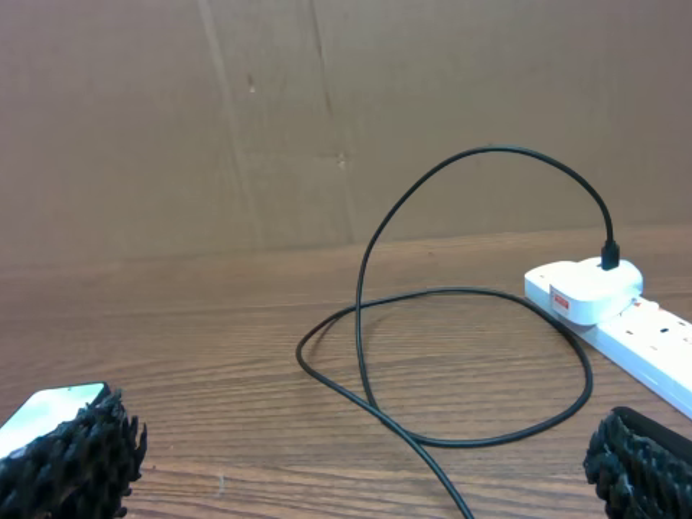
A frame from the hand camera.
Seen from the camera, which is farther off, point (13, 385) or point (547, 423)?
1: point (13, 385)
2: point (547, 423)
1
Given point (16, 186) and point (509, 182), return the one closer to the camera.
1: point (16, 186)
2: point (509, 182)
2
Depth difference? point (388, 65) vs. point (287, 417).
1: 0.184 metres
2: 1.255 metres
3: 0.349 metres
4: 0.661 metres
1
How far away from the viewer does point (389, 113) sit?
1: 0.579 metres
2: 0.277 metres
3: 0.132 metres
1
